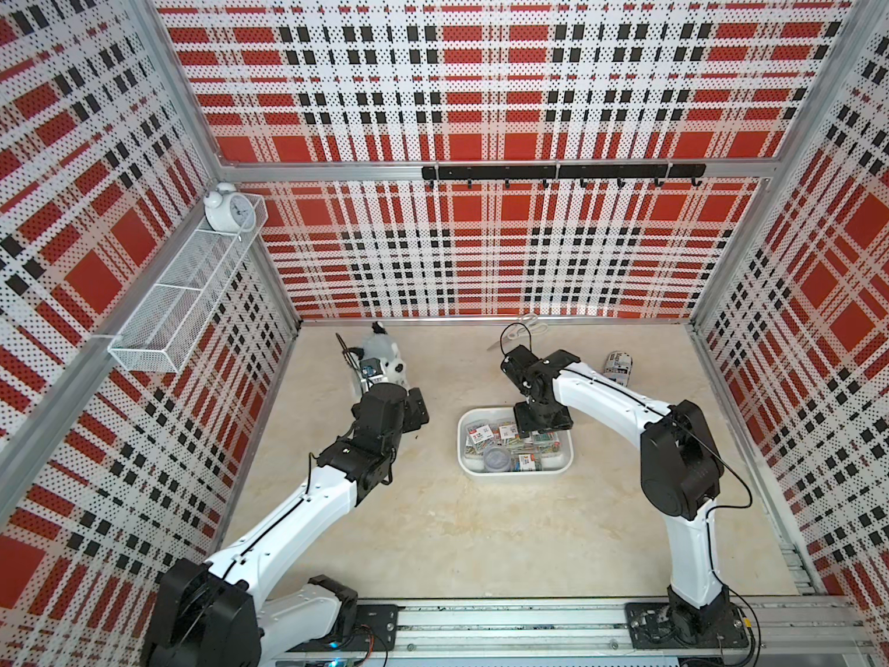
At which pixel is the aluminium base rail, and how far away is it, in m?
(515, 647), 0.741 m
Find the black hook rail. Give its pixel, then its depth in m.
(543, 172), 0.904 m
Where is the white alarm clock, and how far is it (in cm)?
(226, 210), 81.1 cm
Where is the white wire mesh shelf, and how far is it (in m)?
(162, 336), 0.695 m
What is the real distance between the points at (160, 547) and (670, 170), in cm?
122.1
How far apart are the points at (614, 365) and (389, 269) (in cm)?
64.5
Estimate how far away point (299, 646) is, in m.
0.729
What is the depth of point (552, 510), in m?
0.889
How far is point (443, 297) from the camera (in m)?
1.249
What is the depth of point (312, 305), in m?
1.241
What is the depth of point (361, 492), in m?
0.586
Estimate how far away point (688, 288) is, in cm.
119.9
